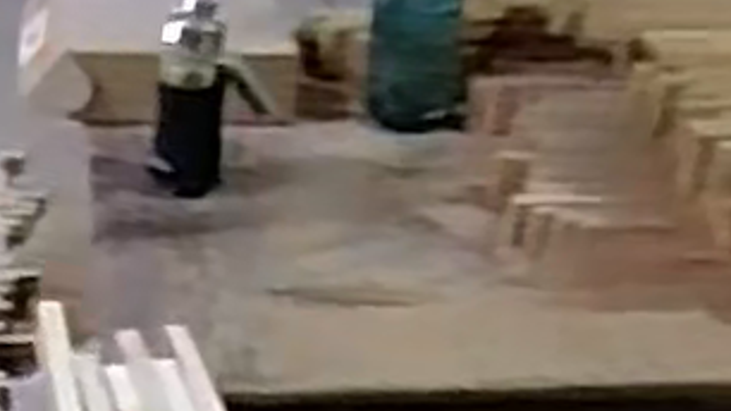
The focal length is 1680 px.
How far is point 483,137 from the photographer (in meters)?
1.825

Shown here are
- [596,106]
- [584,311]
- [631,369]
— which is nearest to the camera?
[631,369]

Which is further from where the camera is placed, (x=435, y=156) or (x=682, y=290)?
(x=435, y=156)

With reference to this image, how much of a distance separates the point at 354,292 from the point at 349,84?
553mm

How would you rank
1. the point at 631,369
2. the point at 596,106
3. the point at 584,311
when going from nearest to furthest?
the point at 631,369 < the point at 584,311 < the point at 596,106

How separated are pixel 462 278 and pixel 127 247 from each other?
0.321m

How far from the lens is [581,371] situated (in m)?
1.423

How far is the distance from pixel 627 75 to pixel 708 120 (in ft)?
0.488

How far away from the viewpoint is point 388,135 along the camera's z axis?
6.141 ft

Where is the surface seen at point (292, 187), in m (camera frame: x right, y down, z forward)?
(-0.077, -0.019, 1.784)

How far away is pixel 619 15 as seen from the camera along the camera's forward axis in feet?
5.677

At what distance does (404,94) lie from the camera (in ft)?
6.212

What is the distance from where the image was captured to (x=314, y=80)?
2.072 meters

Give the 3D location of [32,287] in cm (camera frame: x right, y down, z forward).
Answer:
(-50.4, 12.4, 250.7)

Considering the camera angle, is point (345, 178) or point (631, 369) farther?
point (345, 178)

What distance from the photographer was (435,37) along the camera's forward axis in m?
1.878

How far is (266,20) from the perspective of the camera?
2.113 m

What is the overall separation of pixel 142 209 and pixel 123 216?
0.023 meters

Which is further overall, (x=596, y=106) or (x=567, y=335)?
(x=596, y=106)

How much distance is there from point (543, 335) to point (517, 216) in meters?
0.153

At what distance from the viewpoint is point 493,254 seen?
1634 millimetres

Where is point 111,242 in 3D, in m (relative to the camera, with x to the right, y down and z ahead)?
(-0.245, 0.035, 1.605)

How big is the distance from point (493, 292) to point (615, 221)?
133mm
